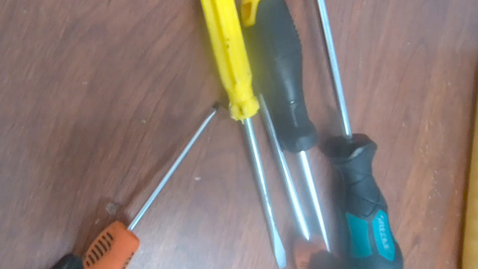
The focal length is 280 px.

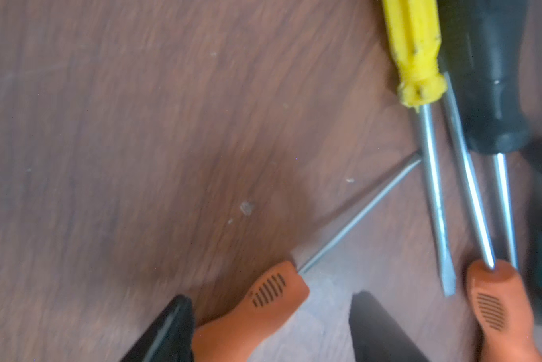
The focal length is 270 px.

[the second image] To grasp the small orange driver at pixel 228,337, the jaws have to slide left.
